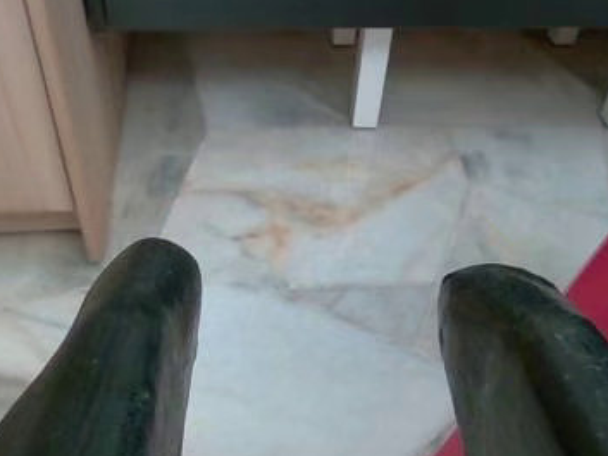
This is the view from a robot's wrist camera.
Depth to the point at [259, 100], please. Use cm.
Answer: 111.0 centimetres.
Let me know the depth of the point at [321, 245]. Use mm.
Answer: 898 millimetres.
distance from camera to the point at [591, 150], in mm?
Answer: 1067 millimetres.
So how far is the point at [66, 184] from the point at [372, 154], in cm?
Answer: 45.9 centimetres.
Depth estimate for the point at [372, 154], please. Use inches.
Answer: 40.7 inches.
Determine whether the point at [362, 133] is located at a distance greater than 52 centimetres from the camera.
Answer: Yes.
